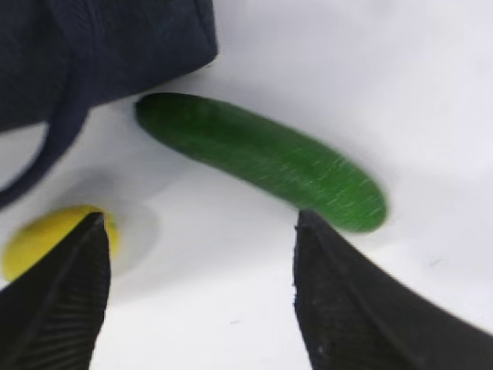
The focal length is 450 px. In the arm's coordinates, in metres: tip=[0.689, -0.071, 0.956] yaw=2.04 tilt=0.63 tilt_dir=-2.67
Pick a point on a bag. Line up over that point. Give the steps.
Bag: pixel (29, 34)
Where the gripper would land: (194, 240)
Offset right in the image ≈ -0.069 m
Offset up in the image ≈ 0.087 m
Image right, in the arm's axes = (cos(yaw), sin(yaw)) = (cos(2.04), sin(2.04)) = (-0.452, 0.892)
Image up, in the arm's axes = (-sin(yaw), cos(yaw)) = (-0.892, -0.452)
Move = offset right * image right + offset up * image up = -0.069 * (-0.452, 0.892) + 0.087 * (-0.892, -0.452) = (-0.046, -0.101) m
Target = tip + move = (0.689, -0.071) + (-0.046, -0.101) = (0.643, -0.172) m
Distance to move = sqrt((-0.046)^2 + (-0.101)^2) = 0.111 m
Lined up before moving (within 0.02 m)? 0.111 >= 0.02, so no
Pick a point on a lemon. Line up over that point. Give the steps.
Lemon: pixel (35, 239)
Where the gripper would land: (194, 240)
Offset right in the image ≈ -0.089 m
Offset up in the image ≈ 0.001 m
Image right, in the arm's axes = (cos(yaw), sin(yaw)) = (cos(2.04), sin(2.04)) = (-0.452, 0.892)
Image up, in the arm's axes = (-sin(yaw), cos(yaw)) = (-0.892, -0.452)
Move = offset right * image right + offset up * image up = -0.089 * (-0.452, 0.892) + 0.001 * (-0.892, -0.452) = (0.039, -0.080) m
Target = tip + move = (0.689, -0.071) + (0.039, -0.080) = (0.728, -0.151) m
Distance to move = sqrt(0.039^2 + (-0.080)^2) = 0.089 m
Lined up before moving (within 0.02 m)? 0.089 >= 0.02, so no
